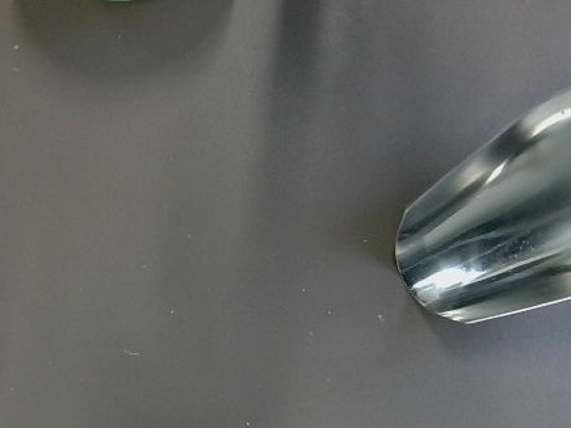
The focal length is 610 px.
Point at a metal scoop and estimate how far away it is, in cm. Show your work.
Location: (529, 227)
Opposite edges: (509, 127), (554, 302)
Size in pixels = √((554 - 509)² + (302 - 127)²) = 181 px
Real size ≈ 9.5 cm
Depth = focal length × real size / size in pixels = 610 × 9.5 / 181 = 32.0 cm
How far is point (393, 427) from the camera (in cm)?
32.6
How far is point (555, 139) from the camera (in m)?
0.307
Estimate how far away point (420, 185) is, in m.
0.337
